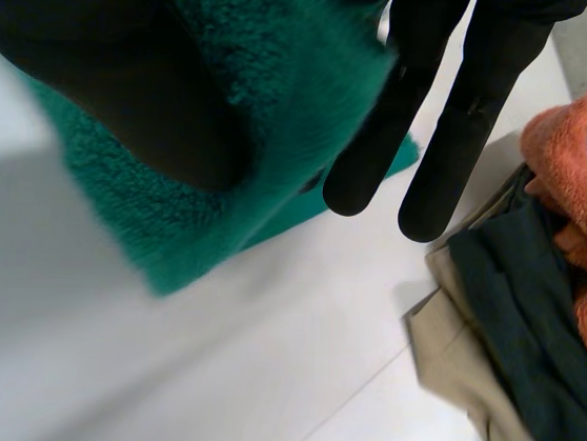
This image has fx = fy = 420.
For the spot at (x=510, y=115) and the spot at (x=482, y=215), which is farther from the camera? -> The spot at (x=510, y=115).
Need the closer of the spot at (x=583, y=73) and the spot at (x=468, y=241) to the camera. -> The spot at (x=468, y=241).
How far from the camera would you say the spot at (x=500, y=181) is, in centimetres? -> 41.1 cm.
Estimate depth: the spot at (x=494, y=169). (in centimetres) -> 40.9 cm.
